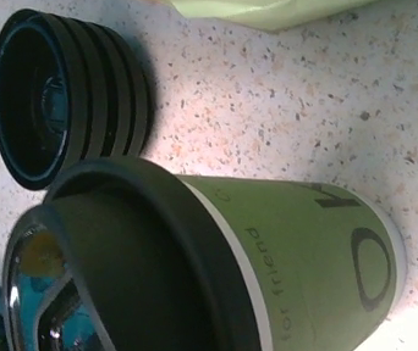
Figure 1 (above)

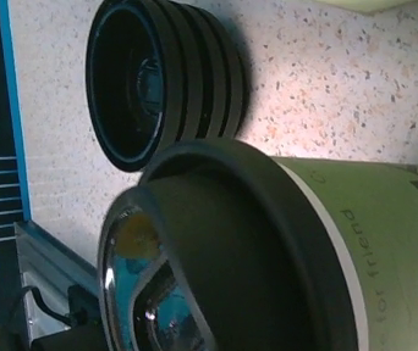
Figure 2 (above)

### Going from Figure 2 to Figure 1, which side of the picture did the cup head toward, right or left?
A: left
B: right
A

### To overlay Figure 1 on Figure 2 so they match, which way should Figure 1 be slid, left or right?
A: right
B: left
A

